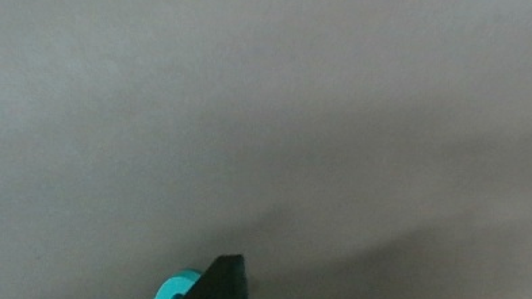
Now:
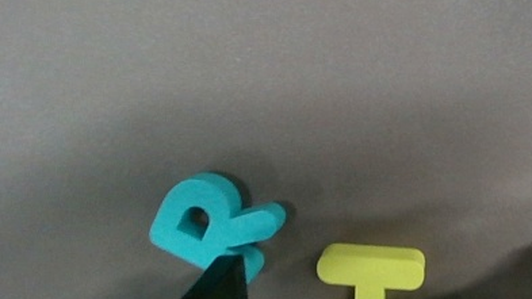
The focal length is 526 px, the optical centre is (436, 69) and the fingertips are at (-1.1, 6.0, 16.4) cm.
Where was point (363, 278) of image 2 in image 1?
out of view
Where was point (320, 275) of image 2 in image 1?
out of view
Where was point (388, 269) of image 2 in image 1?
out of view
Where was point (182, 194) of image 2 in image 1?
[169, 286]
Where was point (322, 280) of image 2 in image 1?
out of view
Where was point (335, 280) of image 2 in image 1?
out of view
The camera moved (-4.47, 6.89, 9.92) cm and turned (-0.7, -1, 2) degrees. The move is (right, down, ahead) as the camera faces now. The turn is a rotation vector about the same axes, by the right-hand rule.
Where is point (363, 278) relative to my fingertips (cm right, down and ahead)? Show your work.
Match in image 1: out of view, so can't triangulate
Depth by eye ≈ 15.5 cm
Right of the camera = (x − centre x) × depth / focal length = (363 − 436) × 15.5 / 526 = -2.2 cm
Down from the camera = (y − centre y) × depth / focal length = (278 − 69) × 15.5 / 526 = 6.2 cm
Offset = (right, down, depth) − fingertips = (-2.2, 6.2, 15.5) − (-1.1, 6.0, 16.4) = (-1.1, 0.2, -0.9) cm
Would the fingertips close on that exact spot? yes
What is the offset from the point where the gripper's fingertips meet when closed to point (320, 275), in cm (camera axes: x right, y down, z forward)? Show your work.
Match in image 1: out of view, so can't triangulate
Depth by eye ≈ 15.5 cm
Right of the camera = (x − centre x) × depth / focal length = (320 − 436) × 15.5 / 526 = -3.4 cm
Down from the camera = (y − centre y) × depth / focal length = (275 − 69) × 15.5 / 526 = 6.1 cm
Offset = (right, down, depth) − fingertips = (-3.4, 6.1, 15.5) − (-1.1, 6.0, 16.4) = (-2.3, 0.1, -0.9) cm
Would the fingertips close on that exact spot? maybe
